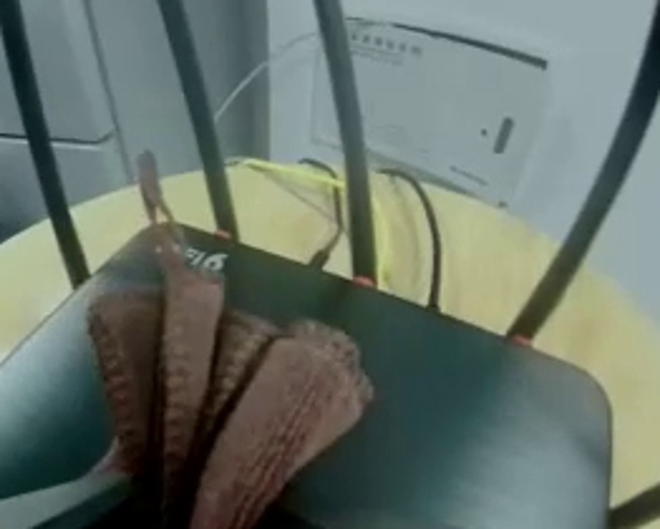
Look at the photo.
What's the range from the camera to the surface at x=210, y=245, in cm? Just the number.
18.8
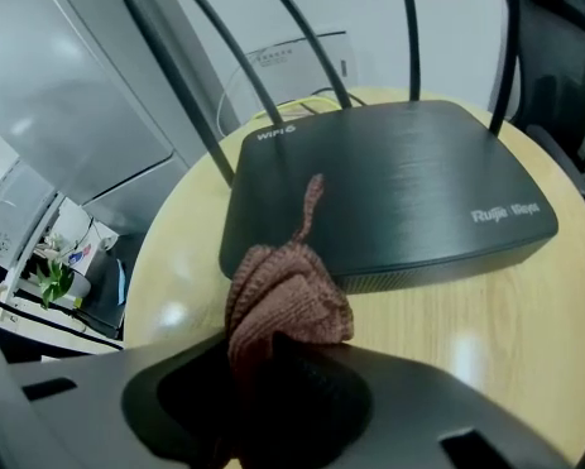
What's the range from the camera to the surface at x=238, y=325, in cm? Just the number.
8.8
